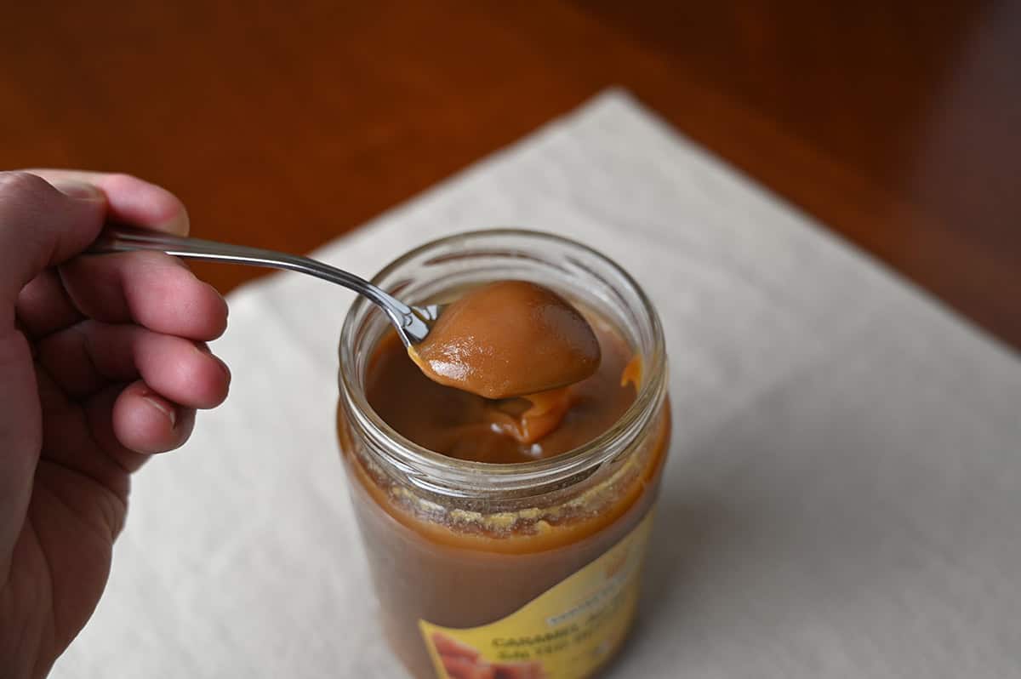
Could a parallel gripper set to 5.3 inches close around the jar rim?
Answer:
yep
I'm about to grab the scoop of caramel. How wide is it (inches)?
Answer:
1.1
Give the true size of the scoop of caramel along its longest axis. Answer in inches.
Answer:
1.7
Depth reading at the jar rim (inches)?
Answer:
13.4
